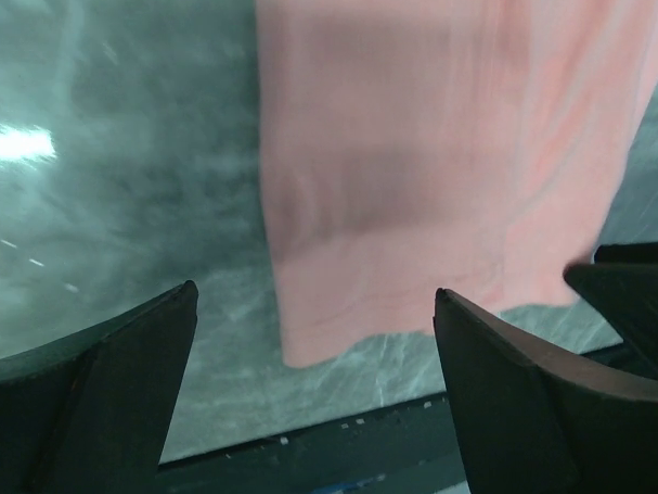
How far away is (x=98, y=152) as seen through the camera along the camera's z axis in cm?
14.6

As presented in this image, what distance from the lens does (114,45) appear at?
133 mm

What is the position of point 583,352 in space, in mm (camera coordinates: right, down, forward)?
(214, 88, 352)

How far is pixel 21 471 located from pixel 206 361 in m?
0.140

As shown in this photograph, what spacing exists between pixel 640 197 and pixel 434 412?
0.201 metres

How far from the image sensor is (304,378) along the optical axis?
0.784ft

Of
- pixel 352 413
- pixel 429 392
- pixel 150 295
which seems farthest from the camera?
pixel 429 392

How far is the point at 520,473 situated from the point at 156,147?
0.145 m

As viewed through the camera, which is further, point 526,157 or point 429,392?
point 429,392

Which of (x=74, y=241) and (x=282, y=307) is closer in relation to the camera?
(x=74, y=241)

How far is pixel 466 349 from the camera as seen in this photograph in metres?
0.113

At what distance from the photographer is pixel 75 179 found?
0.147 m

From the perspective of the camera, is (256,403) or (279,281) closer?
(279,281)

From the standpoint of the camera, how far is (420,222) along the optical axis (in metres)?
0.215

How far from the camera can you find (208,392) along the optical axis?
0.217m

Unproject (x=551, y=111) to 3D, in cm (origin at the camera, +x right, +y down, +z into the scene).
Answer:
(11.3, -6.9, 21.2)

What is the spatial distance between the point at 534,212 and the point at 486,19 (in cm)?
11.5

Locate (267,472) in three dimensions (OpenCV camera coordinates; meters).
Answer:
(-0.038, 0.141, 0.263)

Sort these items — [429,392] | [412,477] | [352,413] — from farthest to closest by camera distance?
[412,477], [429,392], [352,413]

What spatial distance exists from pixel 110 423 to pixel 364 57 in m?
0.147

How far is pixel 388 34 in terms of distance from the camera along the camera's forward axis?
163 mm

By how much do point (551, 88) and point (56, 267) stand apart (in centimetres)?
23.3

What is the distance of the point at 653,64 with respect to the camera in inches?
8.79
